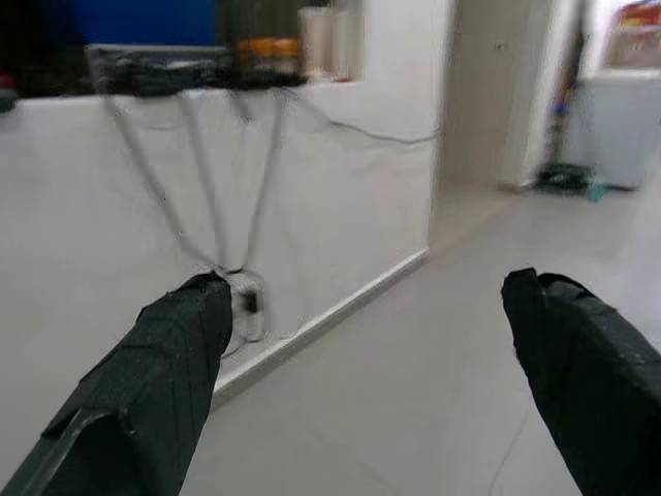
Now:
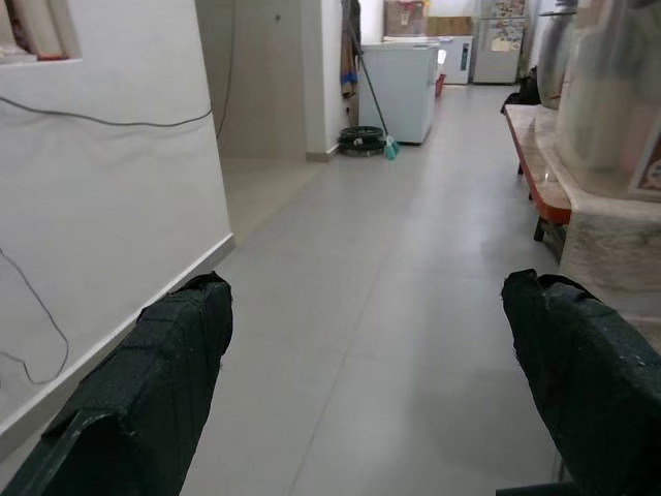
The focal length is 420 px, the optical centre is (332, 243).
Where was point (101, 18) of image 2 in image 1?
[383, 49]
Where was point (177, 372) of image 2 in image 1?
on the gripper
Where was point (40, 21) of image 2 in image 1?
[344, 52]
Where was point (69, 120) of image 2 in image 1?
[344, 131]
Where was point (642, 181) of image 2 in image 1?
out of view
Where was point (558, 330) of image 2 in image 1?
on the gripper
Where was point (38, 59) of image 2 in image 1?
[334, 80]
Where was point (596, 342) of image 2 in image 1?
on the gripper
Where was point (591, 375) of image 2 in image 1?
on the gripper
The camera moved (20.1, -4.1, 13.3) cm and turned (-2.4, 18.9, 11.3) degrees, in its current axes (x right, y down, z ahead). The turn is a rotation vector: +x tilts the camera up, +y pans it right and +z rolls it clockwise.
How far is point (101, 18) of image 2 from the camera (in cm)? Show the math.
Same point in image 1: (383, 49)
Lens distortion: small
With the camera's turn undone = (383, 49) rotated by (2.4, -18.9, -11.3) degrees = (200, 28)
Disparity in x = 200 − 101 = 99 px
Pixels from centre = 200 − 332 = -132 px
Depth = (focal length × move right − pixels from centre × move ahead) / disparity = (420 × 20.1 − (-132) × 13.3) / 99 = (8442 − (-1755.6)) / 99 = 10197.6 / 99 = 103.0 cm
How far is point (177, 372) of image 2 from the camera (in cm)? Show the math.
Same point in image 1: it moves with the camera, so can't triangulate
Estimated depth ≈ 7.2 cm
